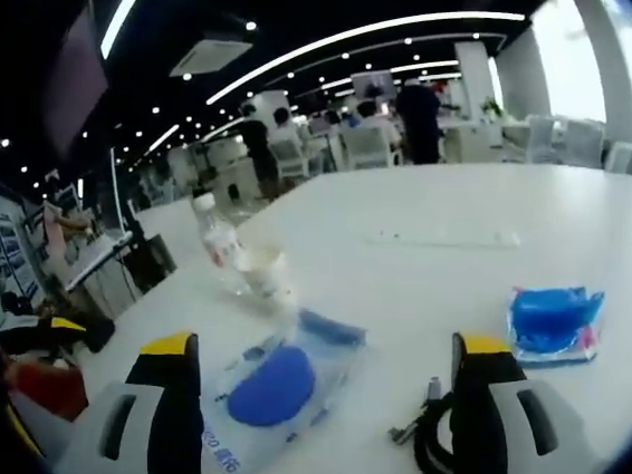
Quick one: depth of point <223, 425>? A rough figure will do. -> About 17 cm.
camera to point <248, 253> distance pls
A rough figure will do. -> About 35 cm.
Would you say point <522, 168> lies more than 100 cm from where the camera is? -> No.
